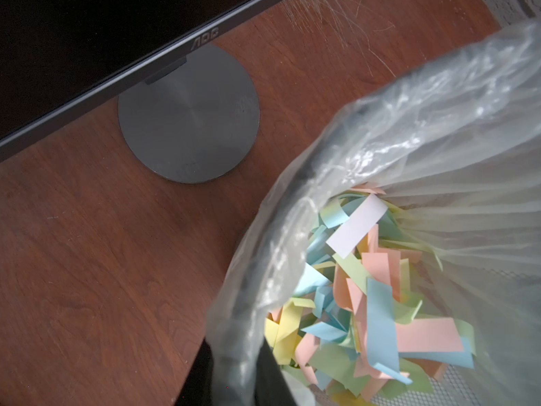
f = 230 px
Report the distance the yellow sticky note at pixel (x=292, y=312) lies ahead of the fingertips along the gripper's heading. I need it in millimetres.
around 72 millimetres
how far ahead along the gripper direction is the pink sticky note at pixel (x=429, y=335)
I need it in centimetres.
around 4.1 centimetres
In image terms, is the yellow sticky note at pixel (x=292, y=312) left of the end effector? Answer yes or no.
no
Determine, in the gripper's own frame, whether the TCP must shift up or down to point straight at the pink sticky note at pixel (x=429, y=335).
down
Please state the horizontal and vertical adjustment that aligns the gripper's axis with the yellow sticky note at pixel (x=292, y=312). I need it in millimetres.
46 millimetres right / 77 millimetres down
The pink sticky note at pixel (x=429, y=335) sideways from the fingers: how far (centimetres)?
13.4 centimetres right
